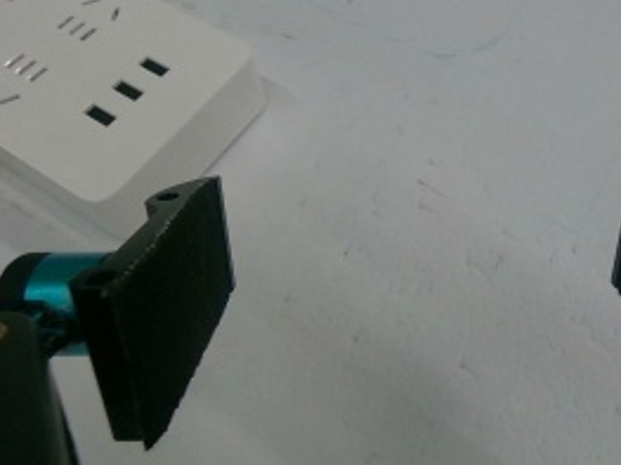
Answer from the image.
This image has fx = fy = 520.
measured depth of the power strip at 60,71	21.0 cm
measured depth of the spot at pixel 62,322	8.4 cm
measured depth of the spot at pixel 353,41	24.4 cm
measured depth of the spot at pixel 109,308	7.3 cm
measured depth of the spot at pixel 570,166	20.1 cm
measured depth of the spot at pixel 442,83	22.7 cm
